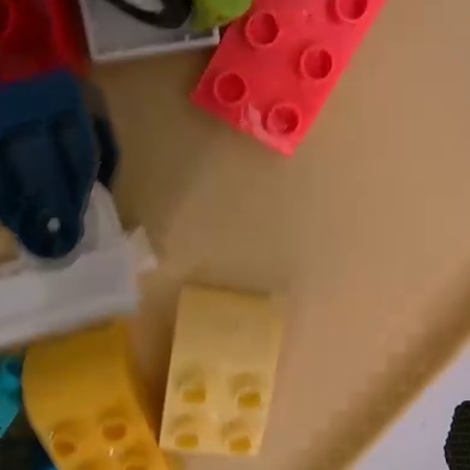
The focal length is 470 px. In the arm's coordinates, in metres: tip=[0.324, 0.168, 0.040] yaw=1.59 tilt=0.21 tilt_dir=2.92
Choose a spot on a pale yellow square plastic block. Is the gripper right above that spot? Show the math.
Pale yellow square plastic block: at (227, 340)
Spot straight below the gripper: (217, 337)
Offset right in the picture ≈ 0.004 m
Offset up in the picture ≈ -0.001 m
Picture right, in the arm's axes = (cos(yaw), sin(yaw)) = (cos(1.59), sin(1.59)) = (-0.019, 1.000)
Picture up, in the arm's axes = (-sin(yaw), cos(yaw)) = (-1.000, -0.019)
Move = offset right × picture right + offset up × picture up = 0.004 × (-0.019, 1.000) + (-0.001) × (-1.000, -0.019) = (0.001, 0.004) m
Goal = tip + move = (0.324, 0.168) + (0.001, 0.004) = (0.325, 0.172) m
Length of the move = √(0.001² + 0.004²) = 0.004 m
Lined up (within 0.02 m)? 0.004 < 0.02, so yes
